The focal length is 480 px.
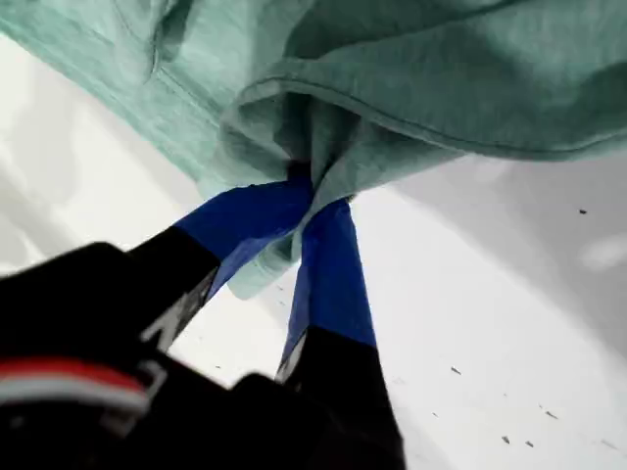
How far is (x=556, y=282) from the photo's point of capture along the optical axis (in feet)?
0.483

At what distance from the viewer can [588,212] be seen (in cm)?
13.0

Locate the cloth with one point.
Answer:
(315, 187)

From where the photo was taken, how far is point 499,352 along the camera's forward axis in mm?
177

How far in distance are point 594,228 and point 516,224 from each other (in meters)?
0.020

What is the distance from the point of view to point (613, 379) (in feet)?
0.518

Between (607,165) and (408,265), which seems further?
(408,265)

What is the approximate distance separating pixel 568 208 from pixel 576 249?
0.014 metres

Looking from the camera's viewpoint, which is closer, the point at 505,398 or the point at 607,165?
the point at 607,165

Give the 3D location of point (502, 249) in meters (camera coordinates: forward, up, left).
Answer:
(0.151, -0.004, -0.060)

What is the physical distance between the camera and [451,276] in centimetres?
16.9

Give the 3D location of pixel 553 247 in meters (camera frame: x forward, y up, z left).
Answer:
(0.141, -0.004, -0.071)

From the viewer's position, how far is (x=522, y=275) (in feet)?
0.500

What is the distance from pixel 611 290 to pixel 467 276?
0.136 ft

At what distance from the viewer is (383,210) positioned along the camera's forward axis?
0.551 feet

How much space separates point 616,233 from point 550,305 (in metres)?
0.034

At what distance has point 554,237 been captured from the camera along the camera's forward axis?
0.140m
